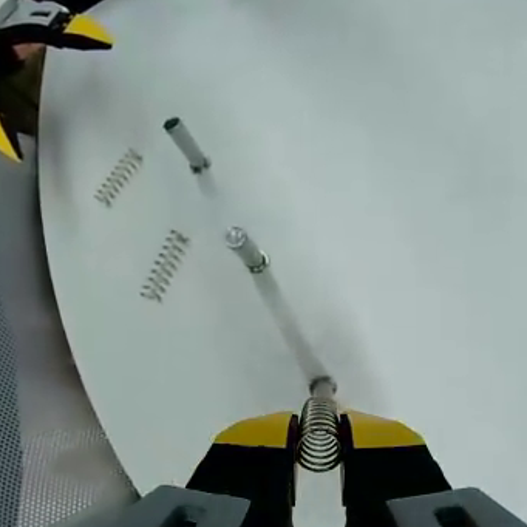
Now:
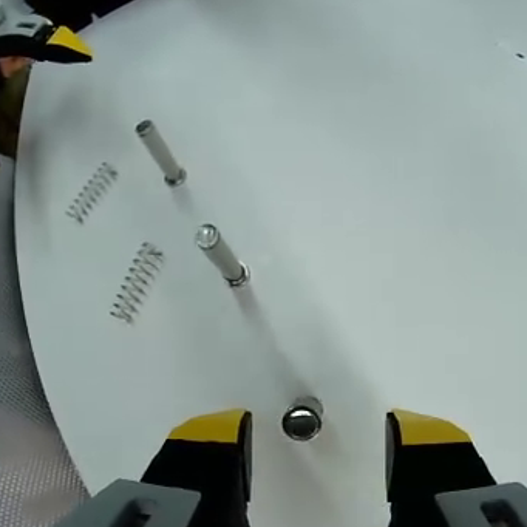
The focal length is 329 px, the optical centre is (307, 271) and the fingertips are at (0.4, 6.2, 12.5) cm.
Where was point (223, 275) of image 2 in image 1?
[245, 263]
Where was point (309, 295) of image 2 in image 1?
[324, 285]
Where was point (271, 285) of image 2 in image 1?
[290, 273]
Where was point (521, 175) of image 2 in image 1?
out of view
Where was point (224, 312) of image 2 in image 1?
[245, 297]
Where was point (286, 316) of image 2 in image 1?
[303, 302]
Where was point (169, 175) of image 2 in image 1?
[194, 163]
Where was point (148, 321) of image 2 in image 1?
[175, 302]
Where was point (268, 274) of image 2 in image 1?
[288, 262]
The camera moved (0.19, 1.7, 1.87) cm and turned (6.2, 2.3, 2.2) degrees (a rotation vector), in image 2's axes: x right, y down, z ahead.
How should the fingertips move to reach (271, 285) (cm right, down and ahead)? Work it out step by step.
In image 1: (290, 273)
Lens distortion: small
With the camera's turn undone = (290, 273) rotated by (-6.2, -2.3, -2.2) degrees = (277, 310)
Shift in y = 310 - 285 = 25 px
Pixels from centre = 310 - 271 = 39 px
Depth = (focal length * move down - pixels from centre * move ahead) / shift = (329 * 1.7 - 39 * 1.87) / 25 = (559.3 - 72.93) / 25 = 486.37 / 25 = 19.5 cm
Right of the camera = (x - centre x) * depth / focal length = (271 - 307) * 19.5 / 329 = -2.1 cm
Down from the camera = (y - centre y) * depth / focal length = (285 - 271) * 19.5 / 329 = 0.8 cm
Offset = (right, down, depth) - fingertips = (-2.1, 0.8, 19.5) - (0.4, 6.2, 12.5) = (-2.5, -5.4, 7.0) cm
Between the fingers? no
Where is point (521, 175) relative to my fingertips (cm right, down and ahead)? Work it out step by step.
In image 1: out of view, so can't triangulate
Depth ≈ 21.9 cm
Right of the camera ≈ 17.5 cm
Down from the camera ≈ -7.9 cm
Offset = (right, down, depth) - fingertips = (17.5, -7.9, 21.9) - (0.4, 6.2, 12.5) = (17.1, -14.1, 9.4) cm
Between the fingers? no
